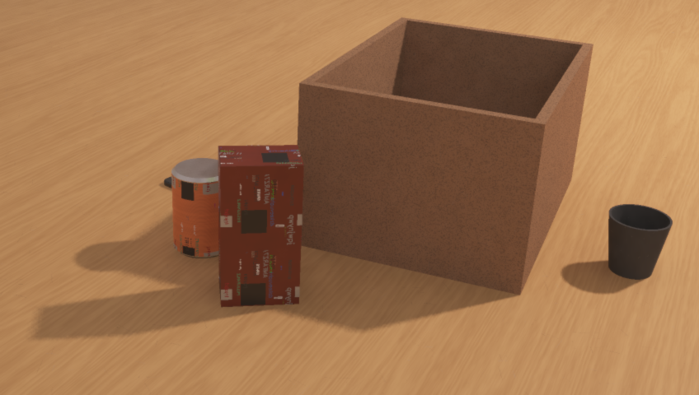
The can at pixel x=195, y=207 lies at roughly 114.2 cm from the camera.
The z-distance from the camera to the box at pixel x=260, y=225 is 103.6 cm.
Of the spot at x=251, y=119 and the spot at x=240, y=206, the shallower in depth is the spot at x=240, y=206.
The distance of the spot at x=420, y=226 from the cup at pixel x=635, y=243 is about 26.8 cm.
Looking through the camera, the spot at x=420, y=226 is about 114.7 cm away.
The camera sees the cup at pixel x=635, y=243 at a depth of 115.7 cm.
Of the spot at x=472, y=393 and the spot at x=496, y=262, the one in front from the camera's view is the spot at x=472, y=393.
